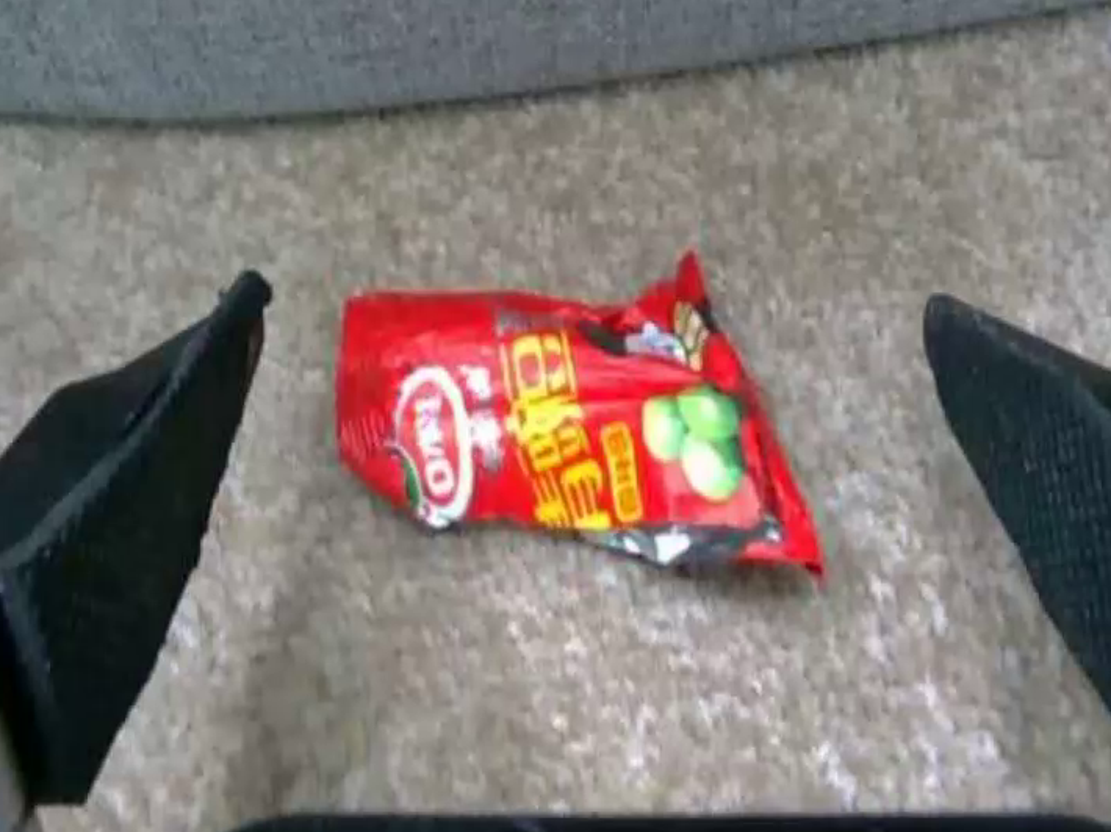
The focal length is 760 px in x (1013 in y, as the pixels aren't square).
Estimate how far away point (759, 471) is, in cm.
11.8
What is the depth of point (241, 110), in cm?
18.0
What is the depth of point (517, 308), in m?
0.141
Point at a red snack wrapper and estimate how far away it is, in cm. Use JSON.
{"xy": [570, 432], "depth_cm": 12.6}
